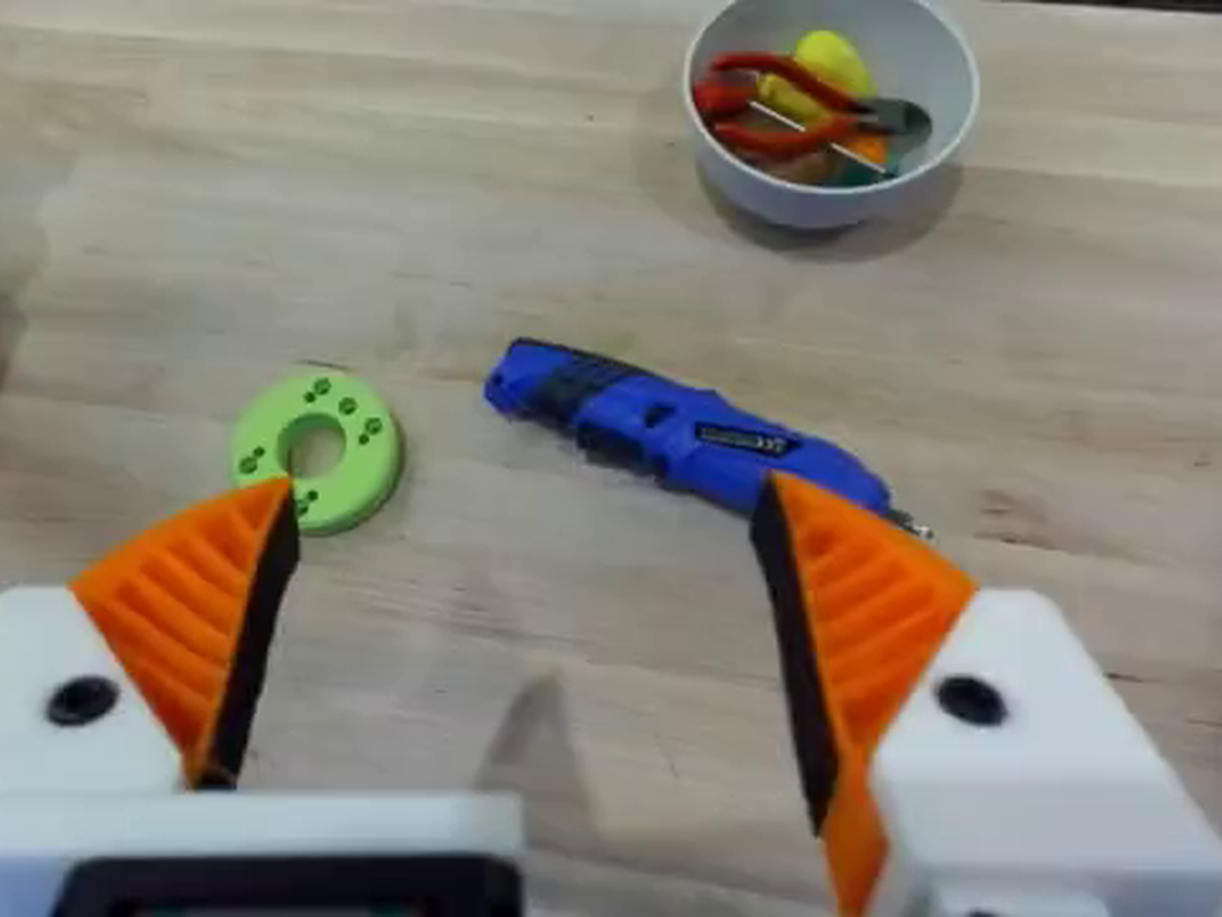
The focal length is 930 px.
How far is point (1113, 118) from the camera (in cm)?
54.9
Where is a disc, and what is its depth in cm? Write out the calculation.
Pixel: (316, 452)
Edges: (253, 399), (390, 497)
Apparent size = sqrt((390 - 253)**2 + (497 - 399)**2) = 168 px
True size ~ 9.4 cm
Distance = focal length * true size / apparent size = 930 * 9.4 / 168 = 52.0 cm
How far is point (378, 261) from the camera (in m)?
0.56
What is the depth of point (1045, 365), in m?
0.49
